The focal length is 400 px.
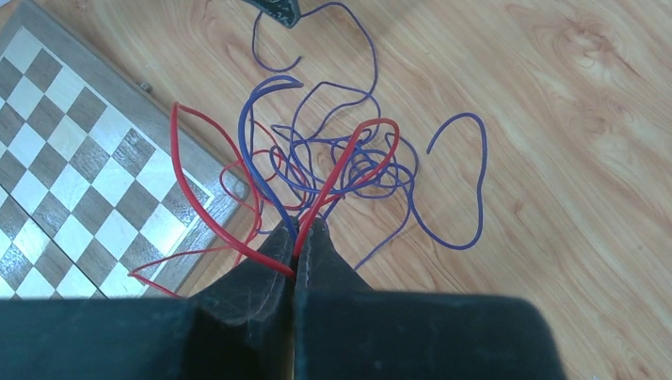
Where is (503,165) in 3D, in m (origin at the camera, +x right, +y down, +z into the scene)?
(0.117, -0.018, 0.290)

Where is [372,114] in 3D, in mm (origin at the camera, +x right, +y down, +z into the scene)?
(27, -58, 308)

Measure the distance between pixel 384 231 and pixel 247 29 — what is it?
0.200 m

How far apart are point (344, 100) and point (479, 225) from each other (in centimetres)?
13.5

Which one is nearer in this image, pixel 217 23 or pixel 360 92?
pixel 360 92

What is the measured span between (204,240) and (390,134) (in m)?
0.161

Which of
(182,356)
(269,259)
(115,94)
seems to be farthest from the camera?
(115,94)

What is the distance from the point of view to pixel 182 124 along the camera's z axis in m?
0.325

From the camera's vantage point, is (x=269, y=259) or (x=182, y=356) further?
(x=269, y=259)

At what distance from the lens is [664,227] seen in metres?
0.272

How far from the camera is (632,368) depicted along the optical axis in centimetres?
27.2

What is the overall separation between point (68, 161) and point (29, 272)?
10.1cm

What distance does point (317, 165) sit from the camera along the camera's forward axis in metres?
0.314

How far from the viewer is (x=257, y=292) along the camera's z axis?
7.8 cm

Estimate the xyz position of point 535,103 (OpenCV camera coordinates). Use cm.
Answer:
(13.9, -6.0, 28.8)

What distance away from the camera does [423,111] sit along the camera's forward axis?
302 millimetres

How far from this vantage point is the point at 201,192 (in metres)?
0.304

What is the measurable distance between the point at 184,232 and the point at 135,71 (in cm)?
15.8

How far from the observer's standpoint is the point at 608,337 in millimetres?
275

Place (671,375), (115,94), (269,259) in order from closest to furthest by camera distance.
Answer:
1. (269,259)
2. (671,375)
3. (115,94)

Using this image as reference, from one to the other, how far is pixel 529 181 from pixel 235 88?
23.5 cm

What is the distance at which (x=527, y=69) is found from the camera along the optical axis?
0.290 m

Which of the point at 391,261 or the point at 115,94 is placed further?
the point at 115,94
